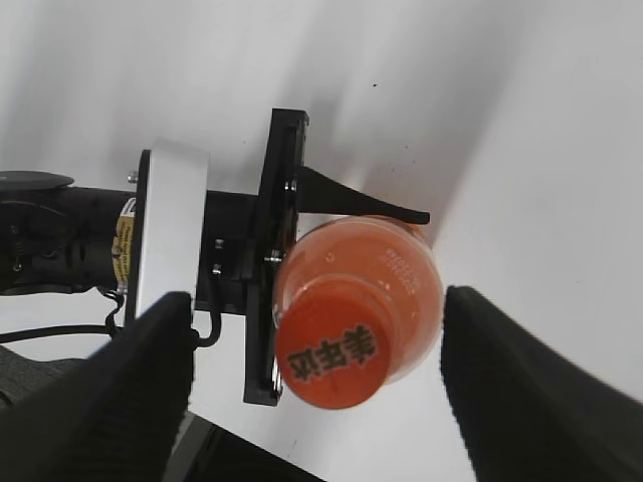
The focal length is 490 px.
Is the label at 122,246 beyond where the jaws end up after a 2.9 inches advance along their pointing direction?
yep
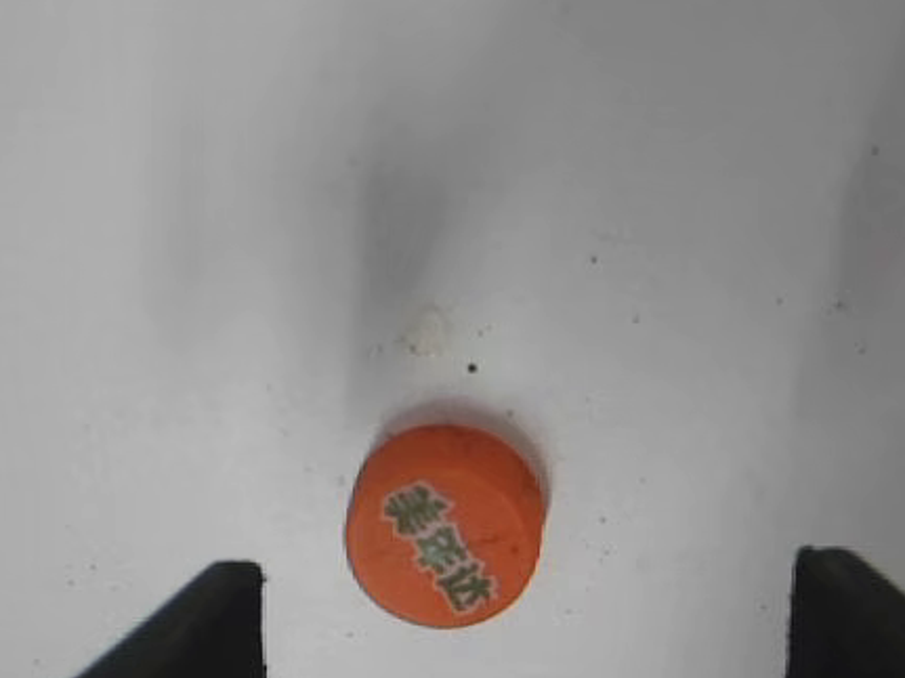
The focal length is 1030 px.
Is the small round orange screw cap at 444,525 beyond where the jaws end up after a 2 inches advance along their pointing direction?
nope
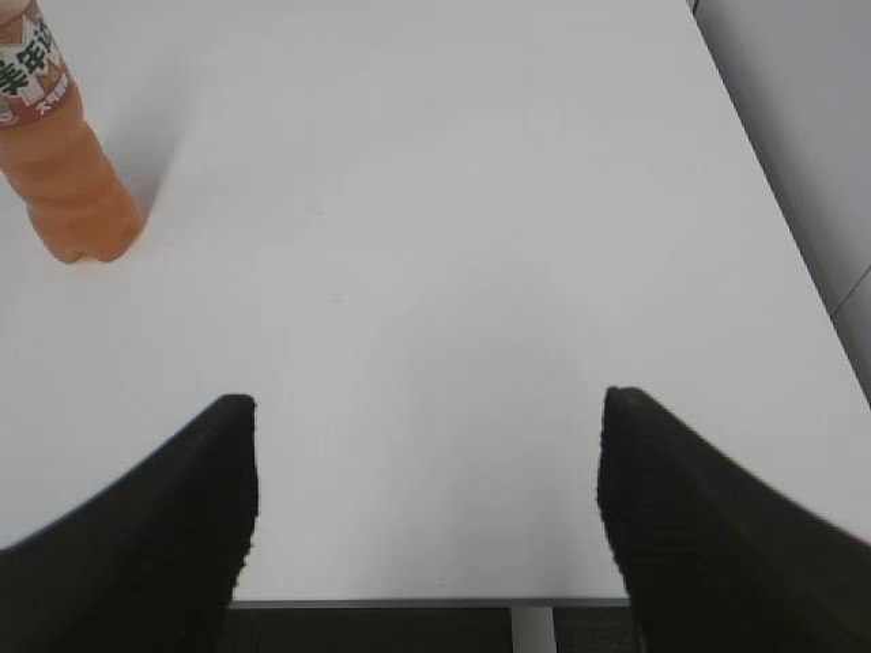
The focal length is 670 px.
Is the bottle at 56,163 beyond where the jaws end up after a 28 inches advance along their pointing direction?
nope
